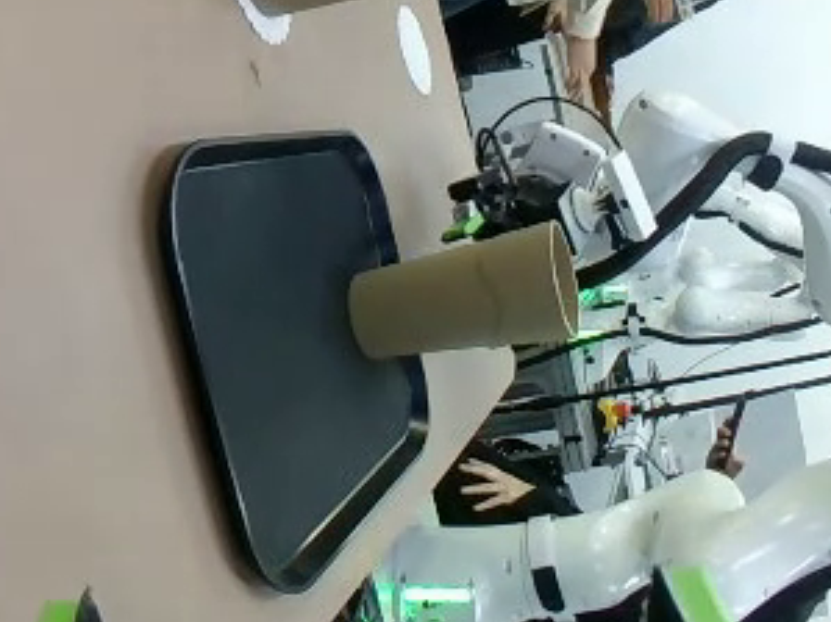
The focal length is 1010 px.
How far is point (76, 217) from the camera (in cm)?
45.0
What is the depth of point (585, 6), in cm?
229.2
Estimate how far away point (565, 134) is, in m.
0.865
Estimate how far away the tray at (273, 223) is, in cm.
65.1
